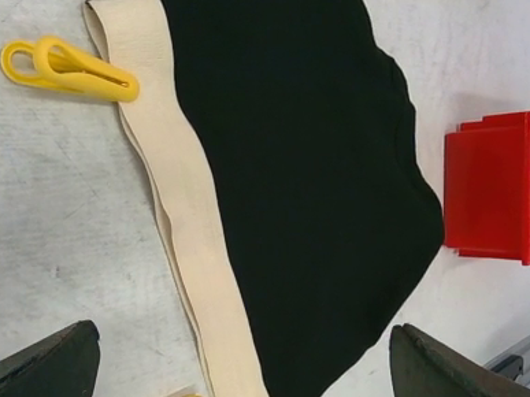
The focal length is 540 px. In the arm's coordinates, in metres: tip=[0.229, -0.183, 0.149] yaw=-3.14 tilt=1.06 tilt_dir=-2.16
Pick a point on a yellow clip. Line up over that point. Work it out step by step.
Yellow clip: pixel (65, 67)
Spot straight below the gripper: (52, 292)
Offset right in the image ≈ -0.001 m
Offset up in the image ≈ 0.096 m
Image right, in the arm's axes = (cos(yaw), sin(yaw)) = (cos(-3.14), sin(-3.14)) = (-1.000, -0.002)
Image up, in the arm's axes = (-sin(yaw), cos(yaw)) = (0.002, -1.000)
Move = offset right × image right + offset up × image up = -0.001 × (-1.000, -0.002) + 0.096 × (0.002, -1.000) = (0.001, -0.096) m
Goal = tip + move = (0.229, -0.183) + (0.001, -0.096) = (0.230, -0.279) m
Length of the move = √(0.001² + (-0.096)²) = 0.096 m
Lined up already (within 0.02 m)? 0.096 ≥ 0.02, so no
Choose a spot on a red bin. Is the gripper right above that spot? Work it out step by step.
Red bin: pixel (493, 221)
Spot straight below the gripper: (52, 292)
Offset right in the image ≈ 0.346 m
Offset up in the image ≈ 0.039 m
Image right, in the arm's axes = (cos(yaw), sin(yaw)) = (cos(-3.14), sin(-3.14)) = (-1.000, -0.002)
Image up, in the arm's axes = (-sin(yaw), cos(yaw)) = (0.002, -1.000)
Move = offset right × image right + offset up × image up = 0.346 × (-1.000, -0.002) + 0.039 × (0.002, -1.000) = (-0.346, -0.040) m
Goal = tip + move = (0.229, -0.183) + (-0.346, -0.040) = (-0.117, -0.223) m
Length of the move = √((-0.346)² + (-0.040)²) = 0.348 m
Lined up (within 0.02 m)? 0.348 ≥ 0.02, so no
